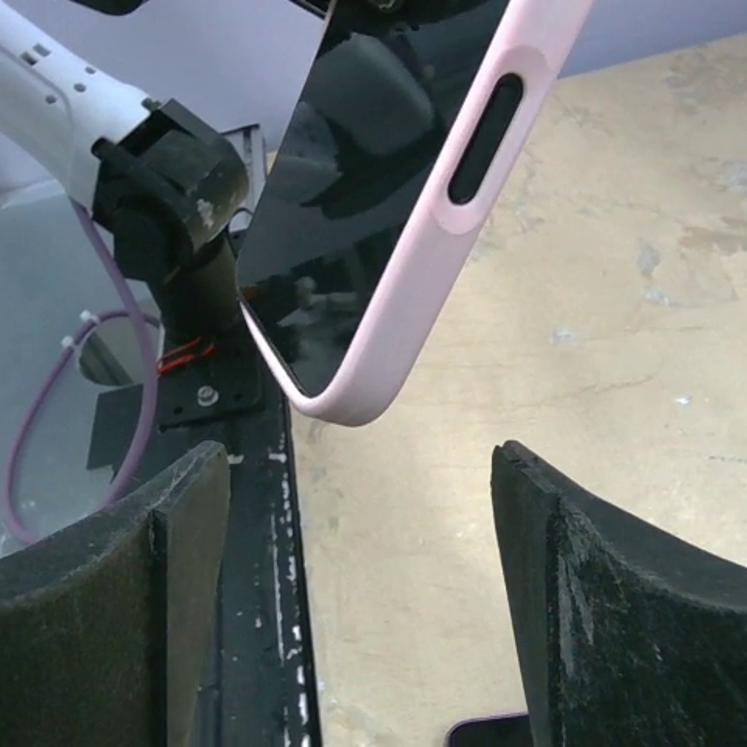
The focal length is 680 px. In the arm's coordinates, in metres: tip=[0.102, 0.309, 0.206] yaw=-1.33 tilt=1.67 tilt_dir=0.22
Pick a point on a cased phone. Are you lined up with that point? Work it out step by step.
Cased phone: pixel (394, 203)
Where the gripper would land if lowered vertically: (360, 453)
Gap right in the picture ≈ 0.018 m
Gap up in the picture ≈ -0.001 m
Picture right, in the arm's axes = (cos(yaw), sin(yaw)) = (cos(-1.33), sin(-1.33)) = (0.238, -0.971)
Picture up, in the arm's axes = (-sin(yaw), cos(yaw)) = (0.971, 0.238)
Move = gap right × picture right + gap up × picture up = 0.018 × (0.238, -0.971) + (-0.001) × (0.971, 0.238) = (0.003, -0.018) m
Target = tip + move = (0.102, 0.309) + (0.003, -0.018) = (0.105, 0.291) m
Distance to move = √(0.003² + (-0.018)²) = 0.018 m
Lined up (within 0.02 m)? 0.018 < 0.02, so yes
